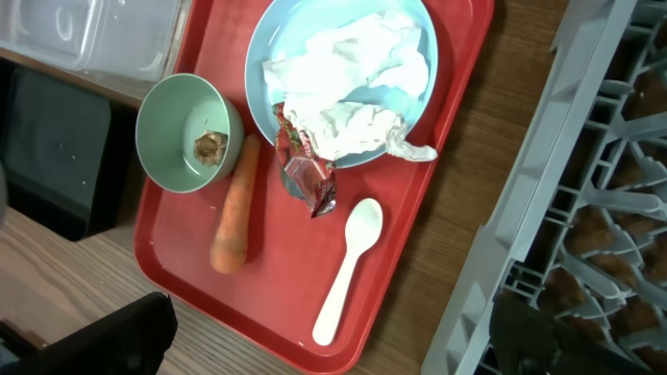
**If we keep only the pixel columns to the left of the carrot's center, is the white tissue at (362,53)'s center kept?**
No.

**If the picture were mirrored vertically, on which side of the carrot would the white tissue show up, right or left?**
Right.

